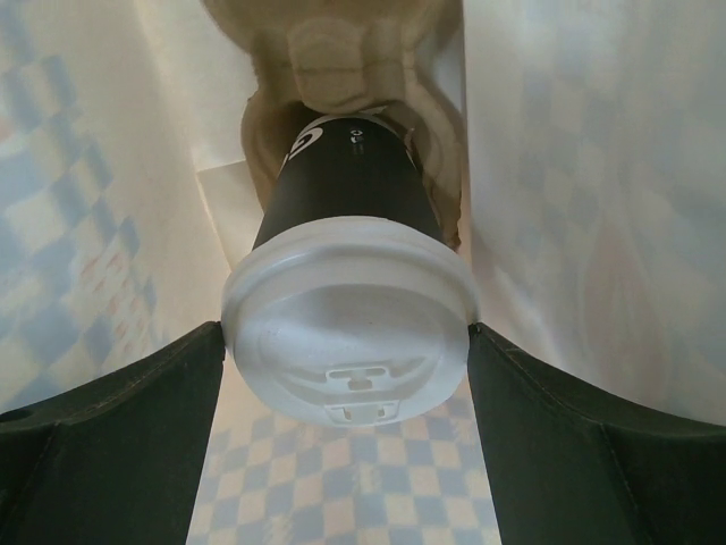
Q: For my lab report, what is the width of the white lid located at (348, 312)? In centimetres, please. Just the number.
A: 7.9
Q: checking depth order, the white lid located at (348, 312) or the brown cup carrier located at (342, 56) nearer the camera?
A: white lid
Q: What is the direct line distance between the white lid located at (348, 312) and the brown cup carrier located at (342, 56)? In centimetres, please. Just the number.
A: 13.4
